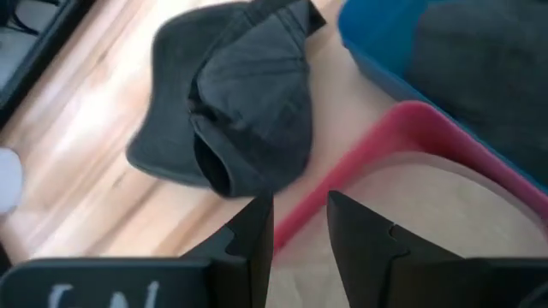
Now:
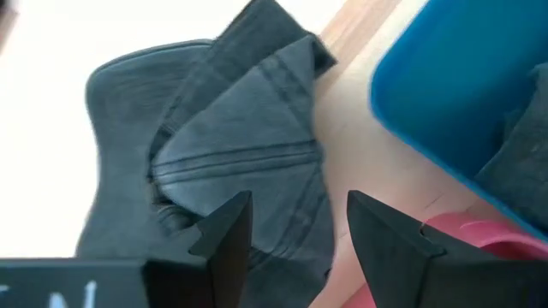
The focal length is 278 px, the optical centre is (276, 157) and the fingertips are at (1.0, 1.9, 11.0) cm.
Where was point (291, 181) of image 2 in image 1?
[287, 82]
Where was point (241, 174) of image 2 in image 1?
[255, 75]
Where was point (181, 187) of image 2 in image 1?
[215, 87]
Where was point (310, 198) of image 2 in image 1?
[298, 95]
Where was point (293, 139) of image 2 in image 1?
[291, 55]
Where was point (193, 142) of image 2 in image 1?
[229, 56]
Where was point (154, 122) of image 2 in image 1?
[199, 60]
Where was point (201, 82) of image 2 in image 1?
[237, 27]
